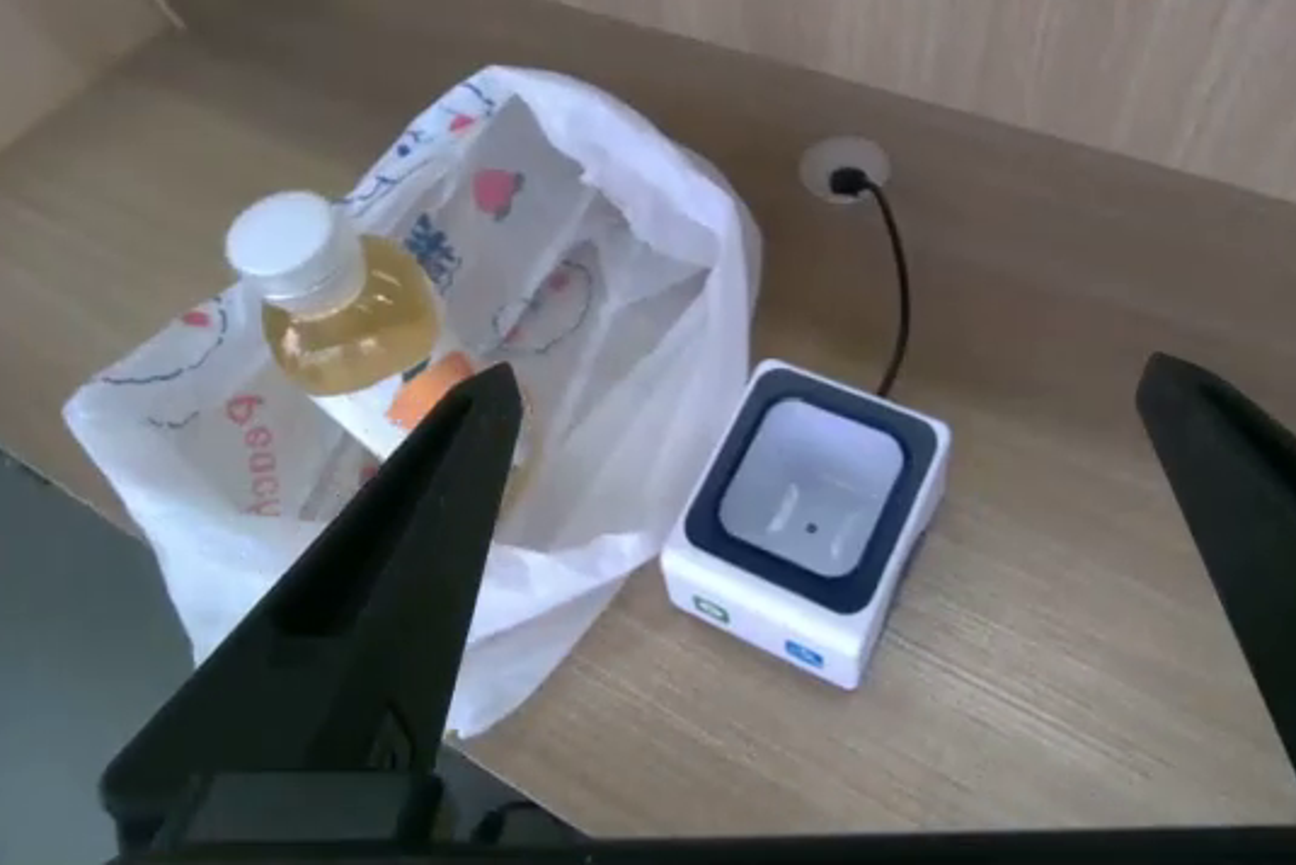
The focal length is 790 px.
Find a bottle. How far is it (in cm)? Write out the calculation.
Position in the image: (359, 340)
Opposite edges: (280, 367), (403, 247)
Span in the image = √((403 − 280)² + (367 − 247)²) = 172 px
Physical span ≈ 6.5 cm
Depth = focal length × physical span / span in the image = 790 × 6.5 / 172 = 29.9 cm
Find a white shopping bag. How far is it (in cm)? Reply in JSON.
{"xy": [580, 233], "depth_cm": 48.4}
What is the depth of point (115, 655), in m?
1.16
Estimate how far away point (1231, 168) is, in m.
0.47
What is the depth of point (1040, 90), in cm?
49.7
